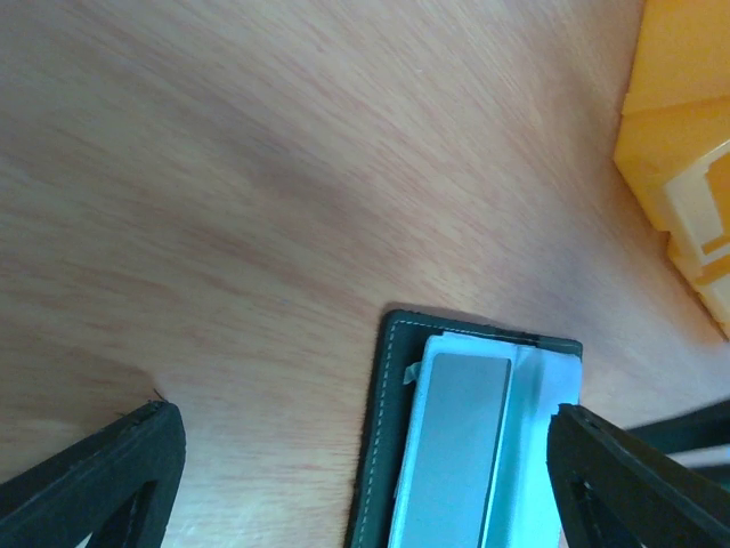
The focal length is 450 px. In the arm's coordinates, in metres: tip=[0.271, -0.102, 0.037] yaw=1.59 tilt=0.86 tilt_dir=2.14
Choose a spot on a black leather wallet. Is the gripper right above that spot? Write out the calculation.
Black leather wallet: at (406, 330)
Spot straight below the gripper: (280, 394)
Offset right in the image ~ 0.043 m
Offset up in the image ~ 0.013 m
Image right, in the arm's axes = (cos(yaw), sin(yaw)) = (cos(1.59), sin(1.59)) = (-0.019, 1.000)
Image up, in the arm's axes = (-sin(yaw), cos(yaw)) = (-1.000, -0.019)
Move = offset right * image right + offset up * image up = 0.043 * (-0.019, 1.000) + 0.013 * (-1.000, -0.019) = (-0.014, 0.043) m
Target = tip + move = (0.271, -0.102) + (-0.014, 0.043) = (0.257, -0.059) m
Distance to move = sqrt((-0.014)**2 + 0.043**2) = 0.045 m
Lined up (within 0.02 m)? 0.045 >= 0.02, so no
